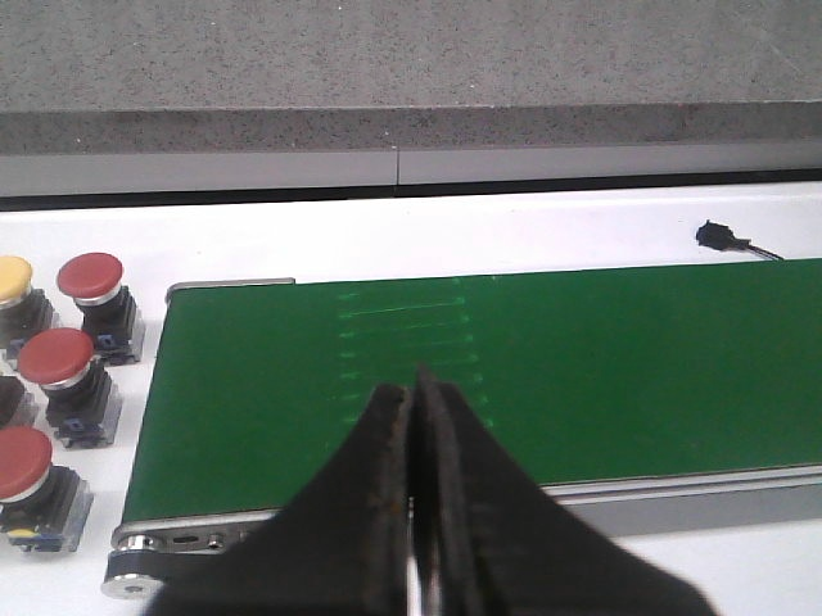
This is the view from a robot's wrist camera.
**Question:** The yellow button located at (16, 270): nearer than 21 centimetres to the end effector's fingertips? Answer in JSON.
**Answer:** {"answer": false}

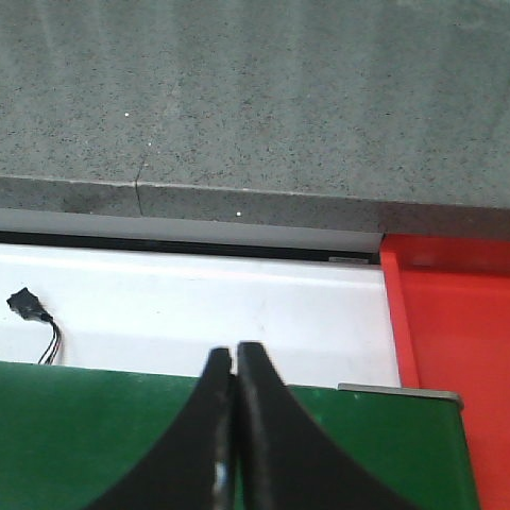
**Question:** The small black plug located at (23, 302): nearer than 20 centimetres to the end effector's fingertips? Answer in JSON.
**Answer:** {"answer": false}

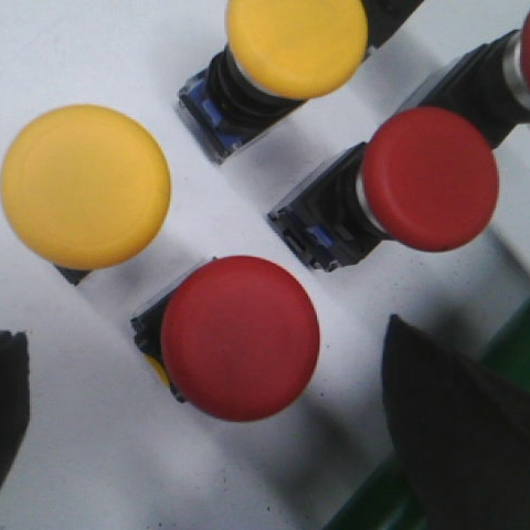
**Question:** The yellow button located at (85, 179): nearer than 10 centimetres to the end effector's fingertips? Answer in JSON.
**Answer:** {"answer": true}

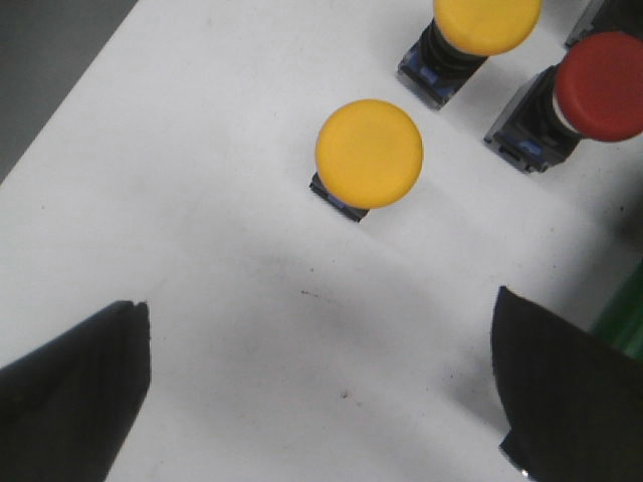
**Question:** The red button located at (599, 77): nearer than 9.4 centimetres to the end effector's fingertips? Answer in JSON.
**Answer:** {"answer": false}

